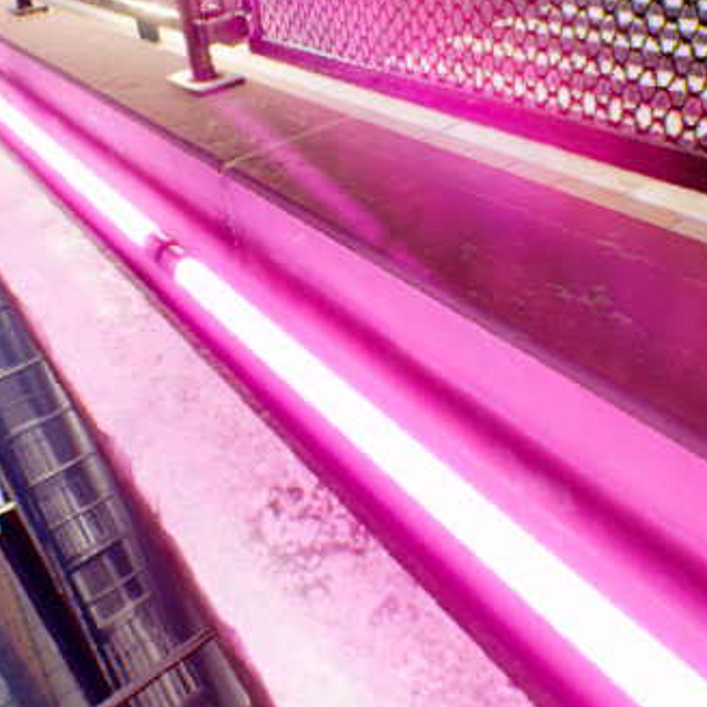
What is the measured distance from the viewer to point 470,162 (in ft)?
5.69

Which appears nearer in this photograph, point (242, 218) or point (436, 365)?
point (436, 365)

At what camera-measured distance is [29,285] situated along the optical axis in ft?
9.77

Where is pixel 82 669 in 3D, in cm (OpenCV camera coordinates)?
(-130, 146, 354)

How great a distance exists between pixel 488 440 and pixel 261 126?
1243 millimetres

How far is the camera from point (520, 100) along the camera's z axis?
62.8 inches

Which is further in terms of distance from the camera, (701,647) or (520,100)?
(520,100)

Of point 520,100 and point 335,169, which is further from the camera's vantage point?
point 335,169

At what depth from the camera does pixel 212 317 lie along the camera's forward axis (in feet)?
8.52

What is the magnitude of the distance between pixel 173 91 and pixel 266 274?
1006mm

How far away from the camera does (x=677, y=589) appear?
1180 mm

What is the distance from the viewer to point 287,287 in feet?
6.19

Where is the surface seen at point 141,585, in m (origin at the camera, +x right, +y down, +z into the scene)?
(-2.53, 2.65, 8.67)

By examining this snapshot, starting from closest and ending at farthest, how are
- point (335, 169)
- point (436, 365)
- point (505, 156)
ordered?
point (436, 365)
point (335, 169)
point (505, 156)

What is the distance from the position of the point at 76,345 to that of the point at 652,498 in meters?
2.13

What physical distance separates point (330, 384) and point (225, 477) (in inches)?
28.4

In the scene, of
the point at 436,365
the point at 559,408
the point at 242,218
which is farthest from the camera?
the point at 242,218

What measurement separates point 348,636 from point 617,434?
2.83 feet

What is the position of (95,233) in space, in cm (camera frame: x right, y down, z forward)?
(-141, -67, 368)

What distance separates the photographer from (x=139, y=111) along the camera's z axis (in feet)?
7.65

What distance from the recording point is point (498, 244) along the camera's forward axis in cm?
142

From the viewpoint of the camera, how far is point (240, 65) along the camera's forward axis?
20.1 ft

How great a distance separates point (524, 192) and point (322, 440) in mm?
1030
